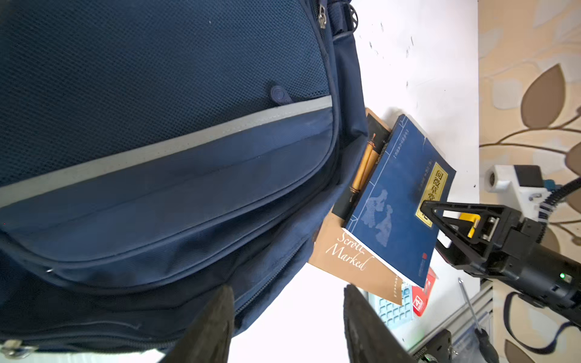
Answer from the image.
Q: Which edge of the photo, right or left, is the navy book farther from?
A: left
Q: If I poke the navy book on its right side, will it slide toward the centre of the photo?
A: yes
